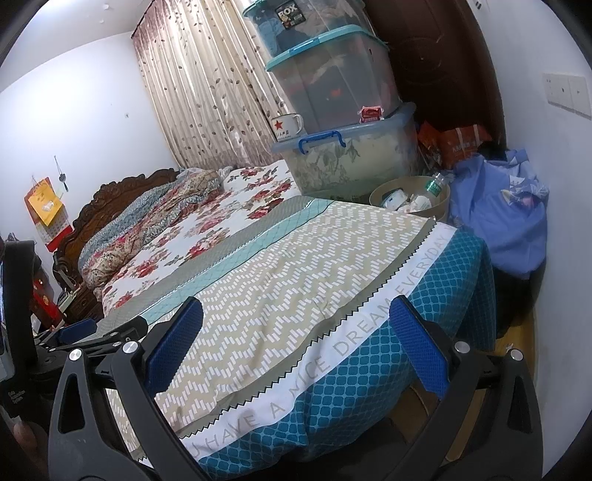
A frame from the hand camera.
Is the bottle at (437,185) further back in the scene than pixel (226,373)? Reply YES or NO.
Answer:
YES
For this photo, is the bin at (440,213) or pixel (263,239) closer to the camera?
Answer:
bin at (440,213)
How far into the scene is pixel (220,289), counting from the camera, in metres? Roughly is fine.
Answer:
0.43
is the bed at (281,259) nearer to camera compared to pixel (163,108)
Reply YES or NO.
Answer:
YES
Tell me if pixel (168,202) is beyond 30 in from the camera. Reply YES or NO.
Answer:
YES
